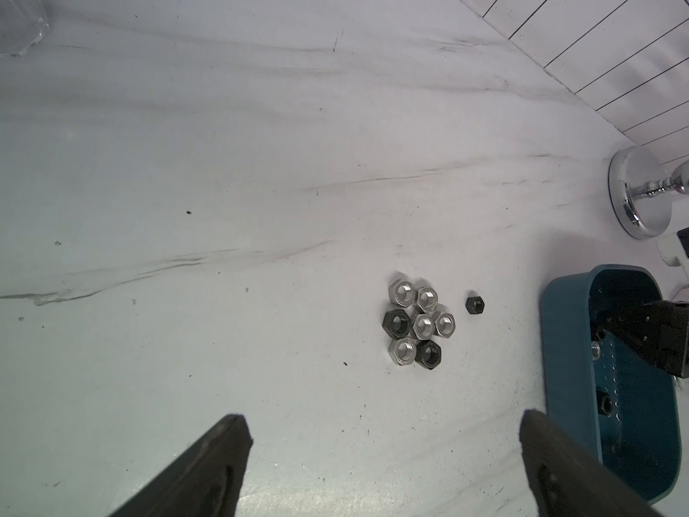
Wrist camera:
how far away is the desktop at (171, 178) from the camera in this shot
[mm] The camera is 233 mm from the desktop at (171, 178).
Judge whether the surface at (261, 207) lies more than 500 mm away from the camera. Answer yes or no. No.
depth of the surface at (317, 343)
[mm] 253 mm from the camera.
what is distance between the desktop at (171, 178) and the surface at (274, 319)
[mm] Just about 127 mm.
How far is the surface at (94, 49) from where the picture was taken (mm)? 227 mm, roughly.
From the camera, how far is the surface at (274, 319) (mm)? Somewhere near 244 mm.
